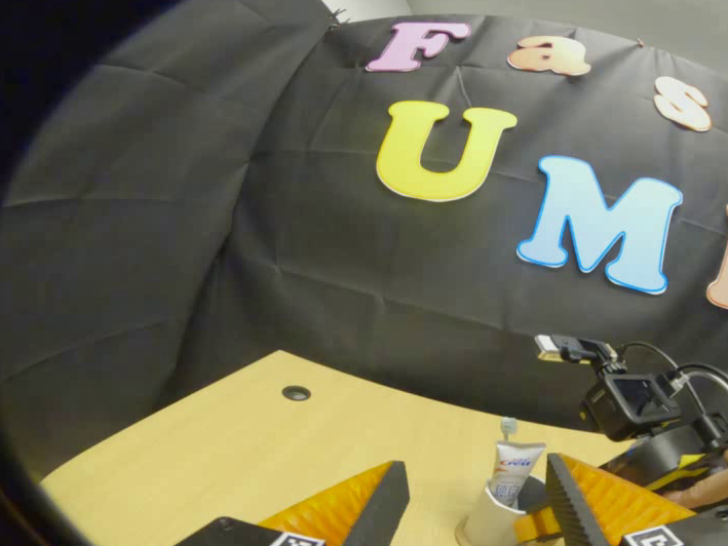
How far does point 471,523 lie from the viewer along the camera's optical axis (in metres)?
0.274

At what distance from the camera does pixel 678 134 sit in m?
0.561

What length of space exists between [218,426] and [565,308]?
2.713 feet

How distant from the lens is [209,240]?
1088 millimetres

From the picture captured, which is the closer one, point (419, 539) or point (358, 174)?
point (419, 539)

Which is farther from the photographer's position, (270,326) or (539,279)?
(270,326)

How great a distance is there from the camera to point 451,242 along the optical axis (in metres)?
0.836

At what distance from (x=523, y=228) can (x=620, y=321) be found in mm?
383

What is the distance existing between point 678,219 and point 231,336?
5.027 ft

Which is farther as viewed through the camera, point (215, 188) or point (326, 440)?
point (215, 188)

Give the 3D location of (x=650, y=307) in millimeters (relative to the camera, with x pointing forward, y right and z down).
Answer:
(598, 718, 78)

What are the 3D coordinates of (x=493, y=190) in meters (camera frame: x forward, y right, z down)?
(0.799, 0.324, -0.258)

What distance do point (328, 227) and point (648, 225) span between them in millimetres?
911

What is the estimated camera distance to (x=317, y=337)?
1.001 metres

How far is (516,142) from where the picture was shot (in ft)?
2.568

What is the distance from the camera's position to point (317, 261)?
1005 millimetres

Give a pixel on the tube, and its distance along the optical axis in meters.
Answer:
[516,468], 0.258 meters

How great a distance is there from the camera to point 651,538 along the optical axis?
30mm
